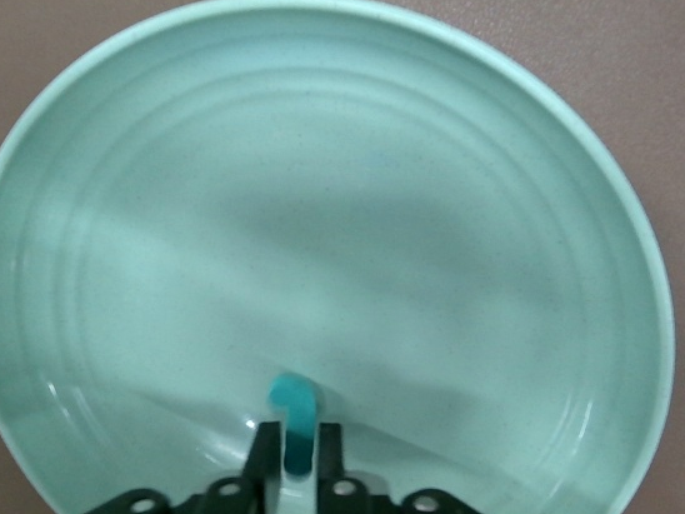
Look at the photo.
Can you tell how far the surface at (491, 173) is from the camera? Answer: 0.13 m
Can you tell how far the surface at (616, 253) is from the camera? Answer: 0.12 m
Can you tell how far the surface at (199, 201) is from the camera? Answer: 0.14 m
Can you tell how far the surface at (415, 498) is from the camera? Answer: 0.11 m
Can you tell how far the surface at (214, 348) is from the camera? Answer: 0.16 m
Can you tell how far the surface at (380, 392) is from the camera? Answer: 0.15 m
